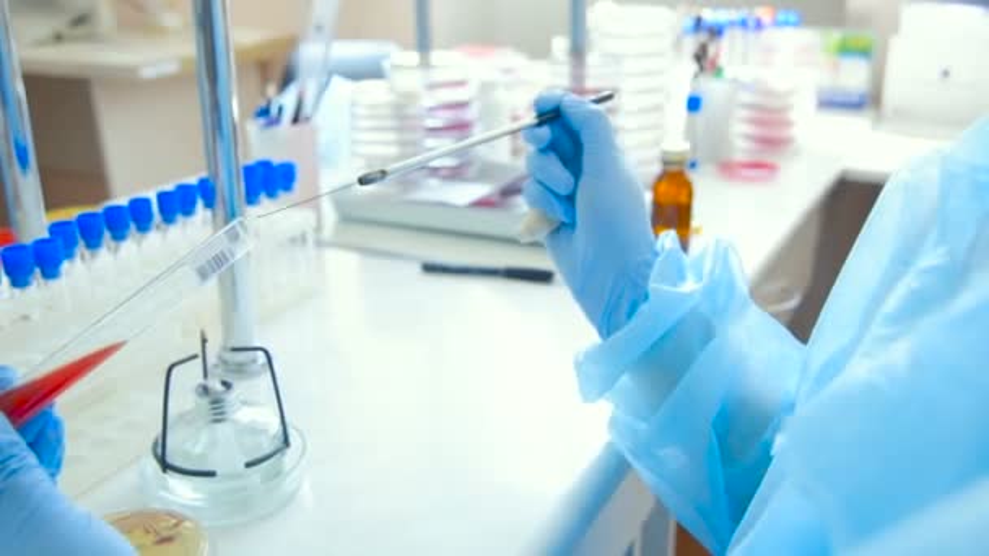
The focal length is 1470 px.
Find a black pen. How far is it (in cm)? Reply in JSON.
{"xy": [490, 272], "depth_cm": 131.6}
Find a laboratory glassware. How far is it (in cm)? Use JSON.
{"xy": [223, 449], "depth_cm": 95.6}
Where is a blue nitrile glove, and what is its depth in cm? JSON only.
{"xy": [591, 208], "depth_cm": 108.7}
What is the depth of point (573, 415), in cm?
105.8
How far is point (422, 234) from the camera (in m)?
1.431
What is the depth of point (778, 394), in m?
1.025
